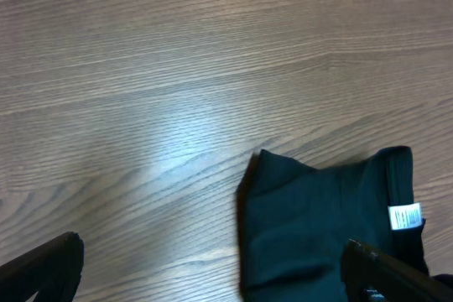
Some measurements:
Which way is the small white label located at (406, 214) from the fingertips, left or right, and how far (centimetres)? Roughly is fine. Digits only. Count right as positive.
28
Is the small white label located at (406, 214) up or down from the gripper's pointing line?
down
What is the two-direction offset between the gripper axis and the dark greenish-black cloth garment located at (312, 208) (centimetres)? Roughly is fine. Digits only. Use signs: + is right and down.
[13, 16]
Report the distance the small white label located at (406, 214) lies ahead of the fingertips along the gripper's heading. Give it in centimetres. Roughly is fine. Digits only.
24
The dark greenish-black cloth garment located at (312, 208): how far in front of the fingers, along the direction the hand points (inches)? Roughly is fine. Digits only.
9
